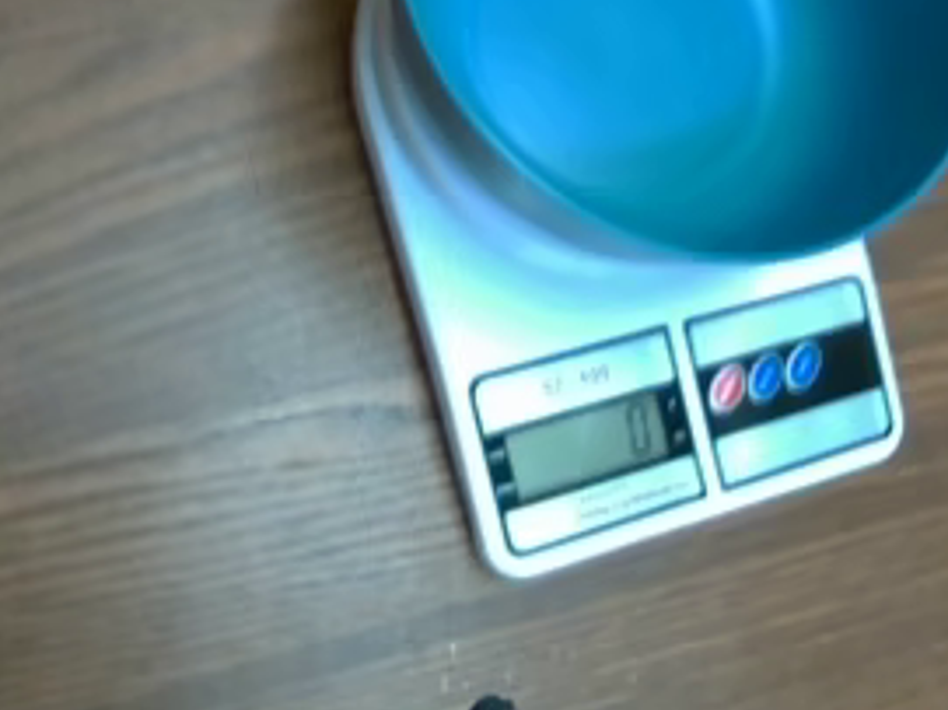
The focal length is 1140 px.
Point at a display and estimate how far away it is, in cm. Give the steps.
Location: (589, 445)
Edge pixels: (517, 467), (664, 422)
Size in pixels = √((664 - 517)² + (467 - 422)²) = 154 px
Physical size ≈ 4.9 cm
Depth = focal length × physical size / size in pixels = 1140 × 4.9 / 154 = 36.3 cm
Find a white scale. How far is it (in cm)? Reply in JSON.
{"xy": [666, 389], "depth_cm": 35.3}
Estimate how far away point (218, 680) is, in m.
0.325
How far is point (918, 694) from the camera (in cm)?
38.5
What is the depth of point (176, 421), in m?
0.332
